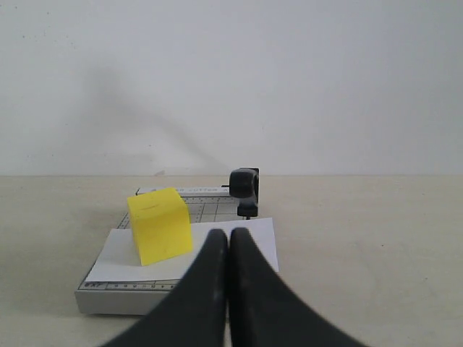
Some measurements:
### With the gripper camera view in mind, would the yellow cube seen at (x=160, y=216) be wider than 40 mm?
A: No
B: Yes
B

### The paper seen at (x=118, y=262) needs to end up where the yellow cube seen at (x=160, y=216) is; how far left/right, up/down and forward/back should it go by the camera's axes?
A: right 52 mm; down 56 mm; back 18 mm
B: left 52 mm; up 56 mm; back 18 mm
C: left 52 mm; down 56 mm; back 18 mm
D: right 52 mm; up 56 mm; back 18 mm
D

